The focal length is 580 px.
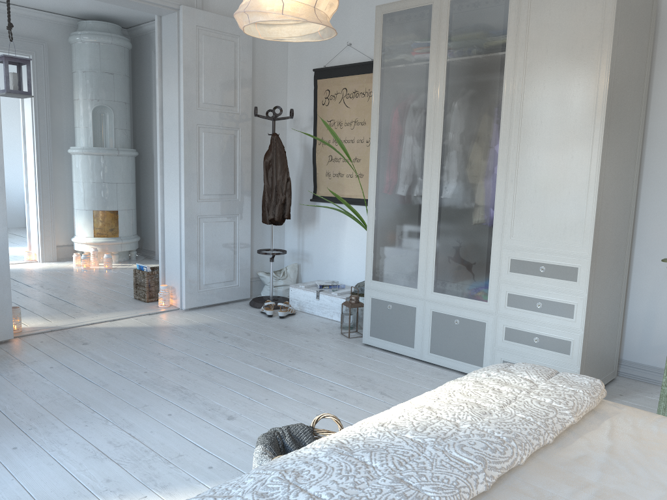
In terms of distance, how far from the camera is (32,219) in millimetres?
6765

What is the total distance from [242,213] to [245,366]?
1.87m

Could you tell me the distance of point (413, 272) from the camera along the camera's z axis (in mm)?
6224

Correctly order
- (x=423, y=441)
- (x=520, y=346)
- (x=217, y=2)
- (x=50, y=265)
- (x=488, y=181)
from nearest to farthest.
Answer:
(x=423, y=441), (x=520, y=346), (x=217, y=2), (x=488, y=181), (x=50, y=265)

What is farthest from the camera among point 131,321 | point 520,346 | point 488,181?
point 488,181

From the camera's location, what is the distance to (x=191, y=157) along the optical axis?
4.52 meters

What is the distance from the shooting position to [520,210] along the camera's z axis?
3060mm

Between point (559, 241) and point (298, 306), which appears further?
point (298, 306)

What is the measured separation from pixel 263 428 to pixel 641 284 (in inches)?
91.7

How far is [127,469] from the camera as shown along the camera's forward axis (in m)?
2.22

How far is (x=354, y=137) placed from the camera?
472 centimetres

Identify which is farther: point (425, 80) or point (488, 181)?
point (425, 80)

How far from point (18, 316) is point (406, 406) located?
3388 mm

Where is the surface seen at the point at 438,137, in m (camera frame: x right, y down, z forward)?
(0.61, -0.72, 3.36)

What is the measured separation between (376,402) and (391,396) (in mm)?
119

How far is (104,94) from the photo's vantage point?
21.4ft

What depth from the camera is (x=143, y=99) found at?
23.5ft

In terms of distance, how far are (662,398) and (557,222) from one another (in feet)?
3.19

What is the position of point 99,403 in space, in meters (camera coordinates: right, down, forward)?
(-1.14, 0.70, 2.81)

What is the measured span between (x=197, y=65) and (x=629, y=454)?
13.4 feet

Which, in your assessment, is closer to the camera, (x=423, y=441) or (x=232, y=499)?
(x=232, y=499)

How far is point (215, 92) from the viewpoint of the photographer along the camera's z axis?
4.61m

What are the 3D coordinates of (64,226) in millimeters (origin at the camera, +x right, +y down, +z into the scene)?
(-3228, -405, 6939)
